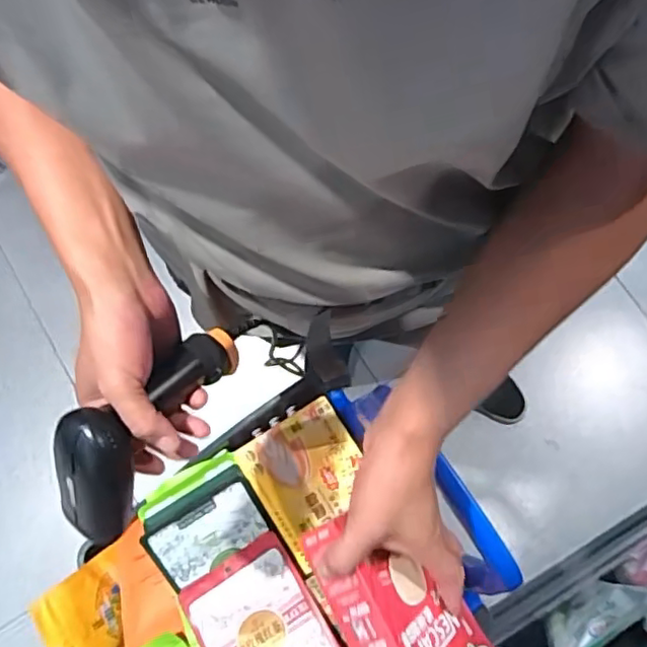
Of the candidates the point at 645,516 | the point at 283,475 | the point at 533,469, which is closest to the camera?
the point at 283,475

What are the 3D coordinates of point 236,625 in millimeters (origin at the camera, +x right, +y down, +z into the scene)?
(-98, 343, 713)

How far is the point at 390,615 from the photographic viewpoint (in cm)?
44.0

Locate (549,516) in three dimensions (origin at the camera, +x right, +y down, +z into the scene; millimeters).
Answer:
(485, 415, 1351)

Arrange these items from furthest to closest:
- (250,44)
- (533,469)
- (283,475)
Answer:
(533,469), (283,475), (250,44)

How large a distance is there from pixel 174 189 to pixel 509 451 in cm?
124.1

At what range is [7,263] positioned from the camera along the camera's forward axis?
1.514 metres

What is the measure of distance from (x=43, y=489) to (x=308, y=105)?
1382mm

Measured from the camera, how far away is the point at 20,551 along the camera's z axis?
1.354m

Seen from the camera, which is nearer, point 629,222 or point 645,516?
point 629,222

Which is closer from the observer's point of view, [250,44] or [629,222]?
[250,44]

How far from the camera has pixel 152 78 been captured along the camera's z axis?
0.900 feet

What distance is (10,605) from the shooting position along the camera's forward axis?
1.327 metres

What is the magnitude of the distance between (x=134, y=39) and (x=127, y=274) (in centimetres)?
20.3

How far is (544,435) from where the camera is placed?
4.680 feet

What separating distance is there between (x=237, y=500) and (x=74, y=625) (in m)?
0.297

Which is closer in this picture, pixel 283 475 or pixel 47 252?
pixel 283 475

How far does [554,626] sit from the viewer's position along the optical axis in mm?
1104

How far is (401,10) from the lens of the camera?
0.730ft

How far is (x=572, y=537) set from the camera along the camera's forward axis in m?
1.320

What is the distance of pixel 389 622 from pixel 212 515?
0.343m

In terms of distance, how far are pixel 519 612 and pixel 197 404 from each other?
1.014 metres

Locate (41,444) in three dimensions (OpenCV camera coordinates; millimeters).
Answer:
(-648, 278, 1442)
